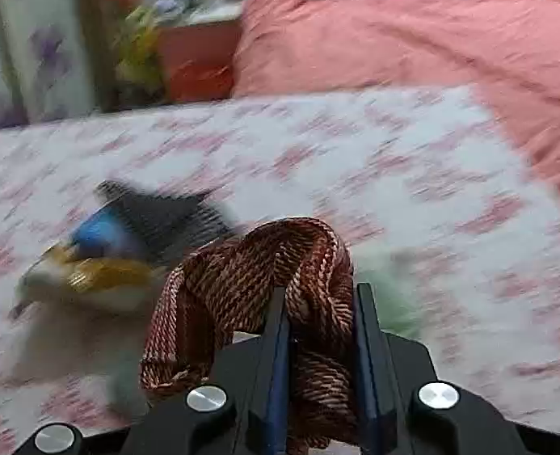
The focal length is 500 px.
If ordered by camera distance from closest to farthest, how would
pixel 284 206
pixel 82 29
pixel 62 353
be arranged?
pixel 62 353
pixel 284 206
pixel 82 29

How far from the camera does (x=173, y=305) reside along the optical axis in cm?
14.1

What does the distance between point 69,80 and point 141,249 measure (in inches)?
80.48

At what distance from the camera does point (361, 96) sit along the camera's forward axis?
48.8 cm

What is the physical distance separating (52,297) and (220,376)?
0.641 ft

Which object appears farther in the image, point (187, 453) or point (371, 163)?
point (371, 163)

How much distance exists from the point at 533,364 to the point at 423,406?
0.579ft

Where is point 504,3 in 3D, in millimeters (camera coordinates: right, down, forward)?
(878, -874, 1679)

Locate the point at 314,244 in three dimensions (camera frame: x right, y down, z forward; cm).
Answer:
(0.9, 0.4, 12.4)

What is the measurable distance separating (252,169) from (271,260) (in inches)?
10.66

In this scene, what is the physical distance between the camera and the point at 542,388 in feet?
0.673

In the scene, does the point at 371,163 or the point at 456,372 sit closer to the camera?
the point at 456,372

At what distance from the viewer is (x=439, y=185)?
13.73 inches

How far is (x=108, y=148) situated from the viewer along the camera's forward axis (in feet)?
1.488

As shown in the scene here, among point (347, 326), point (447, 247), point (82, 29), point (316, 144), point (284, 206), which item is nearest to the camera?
point (347, 326)

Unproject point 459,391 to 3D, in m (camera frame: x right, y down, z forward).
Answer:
(0.030, 0.029, 0.079)

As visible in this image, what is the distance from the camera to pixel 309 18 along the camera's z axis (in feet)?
5.469

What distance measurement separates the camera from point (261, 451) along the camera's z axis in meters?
0.074

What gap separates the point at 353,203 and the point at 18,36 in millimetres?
1703

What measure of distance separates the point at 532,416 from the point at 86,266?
231 mm

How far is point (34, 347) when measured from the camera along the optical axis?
0.855 ft

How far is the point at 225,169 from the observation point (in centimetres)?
39.8

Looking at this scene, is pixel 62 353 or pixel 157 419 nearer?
pixel 157 419
